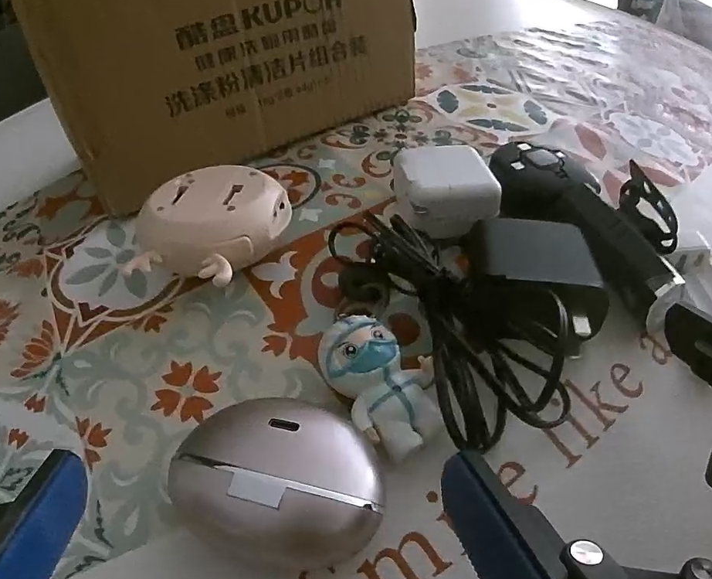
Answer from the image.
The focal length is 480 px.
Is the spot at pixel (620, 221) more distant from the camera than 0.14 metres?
yes
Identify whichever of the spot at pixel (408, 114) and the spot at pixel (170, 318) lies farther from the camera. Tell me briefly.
The spot at pixel (408, 114) is deeper.
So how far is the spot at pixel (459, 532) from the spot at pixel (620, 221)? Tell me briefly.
Roughly 0.150 metres in a straight line.
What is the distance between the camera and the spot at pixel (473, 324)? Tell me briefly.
The spot at pixel (473, 324) sits about 0.164 metres away.
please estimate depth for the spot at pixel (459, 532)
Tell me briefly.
It's 0.098 metres away.
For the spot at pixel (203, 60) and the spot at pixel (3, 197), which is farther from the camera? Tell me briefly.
The spot at pixel (3, 197).
